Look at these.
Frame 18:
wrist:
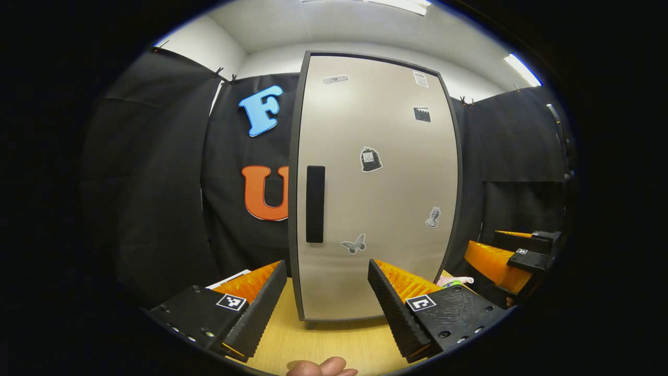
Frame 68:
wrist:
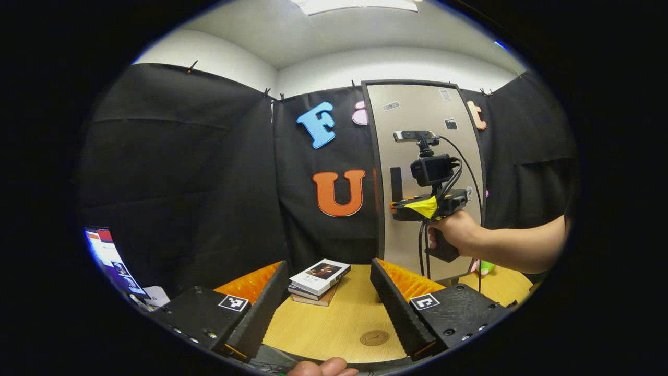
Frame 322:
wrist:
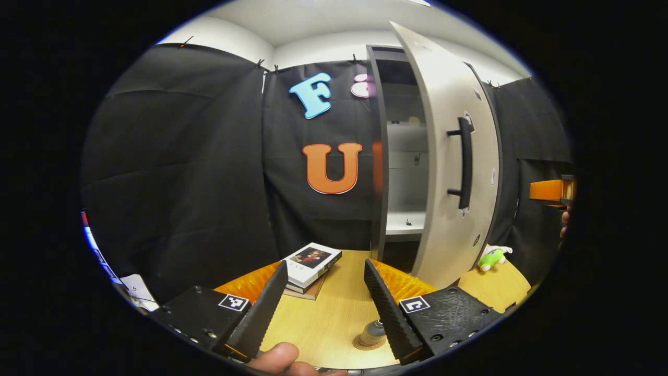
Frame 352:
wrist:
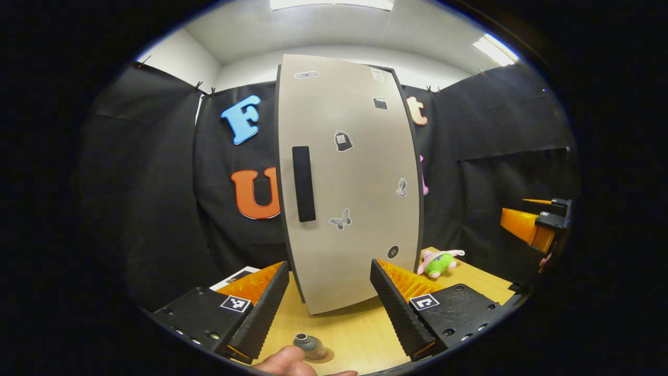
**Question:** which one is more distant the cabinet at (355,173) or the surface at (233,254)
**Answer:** surface at (233,254)

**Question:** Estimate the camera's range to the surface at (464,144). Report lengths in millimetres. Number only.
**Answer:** 822

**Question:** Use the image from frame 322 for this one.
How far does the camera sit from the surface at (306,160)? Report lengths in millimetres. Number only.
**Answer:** 863

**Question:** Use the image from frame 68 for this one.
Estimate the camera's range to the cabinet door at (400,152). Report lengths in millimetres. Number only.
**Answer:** 436

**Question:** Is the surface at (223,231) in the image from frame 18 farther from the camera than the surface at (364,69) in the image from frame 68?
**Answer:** nope

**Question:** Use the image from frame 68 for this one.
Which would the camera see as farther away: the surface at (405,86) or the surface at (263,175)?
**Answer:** surface at (263,175)

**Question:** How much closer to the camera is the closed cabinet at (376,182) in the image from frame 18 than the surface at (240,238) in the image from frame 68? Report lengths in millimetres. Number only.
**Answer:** 453

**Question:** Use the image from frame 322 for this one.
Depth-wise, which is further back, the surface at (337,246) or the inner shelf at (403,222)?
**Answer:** surface at (337,246)

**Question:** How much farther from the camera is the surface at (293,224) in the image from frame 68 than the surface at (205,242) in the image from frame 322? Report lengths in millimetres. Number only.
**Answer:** 458

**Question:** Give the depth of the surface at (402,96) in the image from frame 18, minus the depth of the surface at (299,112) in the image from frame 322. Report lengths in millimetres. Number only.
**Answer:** -563

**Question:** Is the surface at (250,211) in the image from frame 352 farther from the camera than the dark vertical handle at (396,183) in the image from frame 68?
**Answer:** yep

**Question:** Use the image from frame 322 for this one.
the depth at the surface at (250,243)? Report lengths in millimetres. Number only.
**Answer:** 785

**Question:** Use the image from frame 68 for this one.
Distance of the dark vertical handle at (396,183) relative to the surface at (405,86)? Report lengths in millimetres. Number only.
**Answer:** 377

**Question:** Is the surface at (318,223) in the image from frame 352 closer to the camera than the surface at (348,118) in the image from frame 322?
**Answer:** yep

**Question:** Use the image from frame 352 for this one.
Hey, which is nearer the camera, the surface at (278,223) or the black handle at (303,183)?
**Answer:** black handle at (303,183)

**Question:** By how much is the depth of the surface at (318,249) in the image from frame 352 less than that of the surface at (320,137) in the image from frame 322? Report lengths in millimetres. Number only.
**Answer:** 536

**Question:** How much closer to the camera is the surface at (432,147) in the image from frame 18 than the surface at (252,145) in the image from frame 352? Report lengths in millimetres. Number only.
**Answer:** 516

